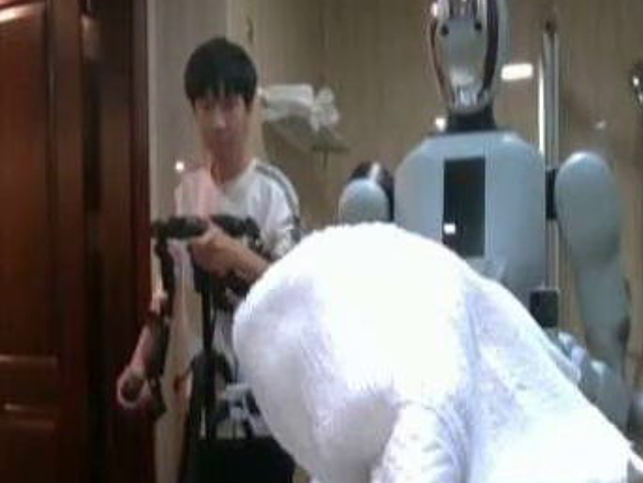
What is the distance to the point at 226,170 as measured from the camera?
1846mm

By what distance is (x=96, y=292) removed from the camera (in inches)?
86.26

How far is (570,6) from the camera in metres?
2.35

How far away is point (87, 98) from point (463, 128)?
58.97 inches

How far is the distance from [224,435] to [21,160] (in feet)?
3.69

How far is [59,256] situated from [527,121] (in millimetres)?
2001

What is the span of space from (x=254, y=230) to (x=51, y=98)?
37.25 inches

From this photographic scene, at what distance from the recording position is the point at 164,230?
178.2 cm

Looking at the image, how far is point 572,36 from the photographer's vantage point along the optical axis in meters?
2.46

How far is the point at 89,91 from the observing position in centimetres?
221.6

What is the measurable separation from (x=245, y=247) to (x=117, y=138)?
785 mm

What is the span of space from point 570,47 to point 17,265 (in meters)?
2.20

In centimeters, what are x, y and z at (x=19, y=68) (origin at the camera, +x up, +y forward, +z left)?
(44.4, 230.6, 104.2)

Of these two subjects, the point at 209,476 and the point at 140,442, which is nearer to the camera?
the point at 209,476

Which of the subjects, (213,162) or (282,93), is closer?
(213,162)

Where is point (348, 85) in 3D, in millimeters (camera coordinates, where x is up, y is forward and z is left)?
(570, 3070, -146)

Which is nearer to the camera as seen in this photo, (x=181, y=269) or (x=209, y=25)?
(x=181, y=269)

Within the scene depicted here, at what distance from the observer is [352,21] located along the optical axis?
307.0cm

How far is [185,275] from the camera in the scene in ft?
6.05

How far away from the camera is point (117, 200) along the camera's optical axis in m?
2.18

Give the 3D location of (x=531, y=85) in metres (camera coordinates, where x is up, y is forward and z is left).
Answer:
(0.538, 2.791, -0.969)
